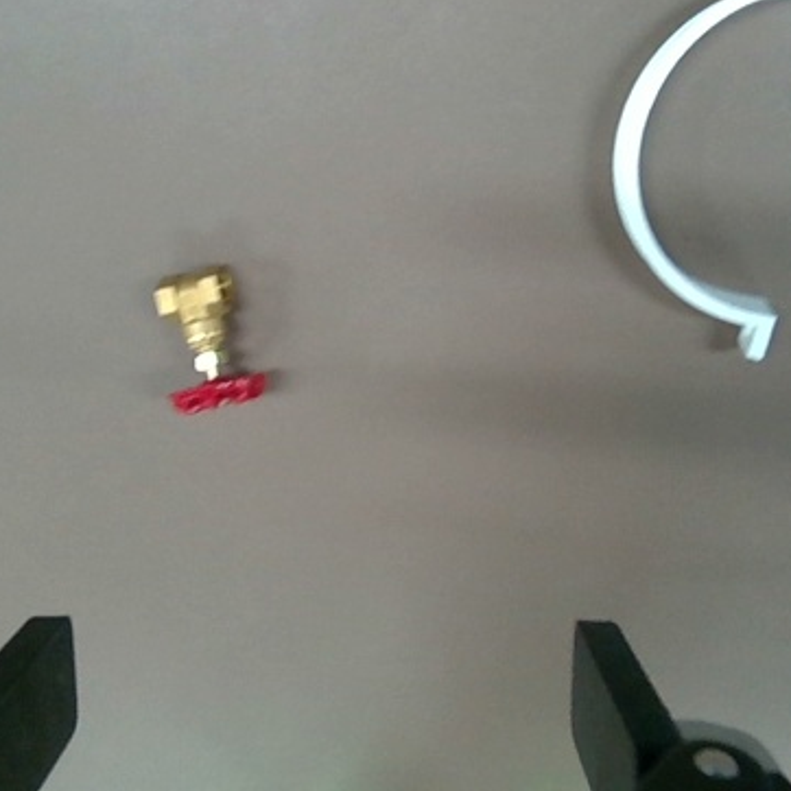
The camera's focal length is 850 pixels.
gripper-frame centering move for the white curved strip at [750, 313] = Right by 195 millimeters and up by 56 millimeters.
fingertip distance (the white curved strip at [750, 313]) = 331 millimeters.
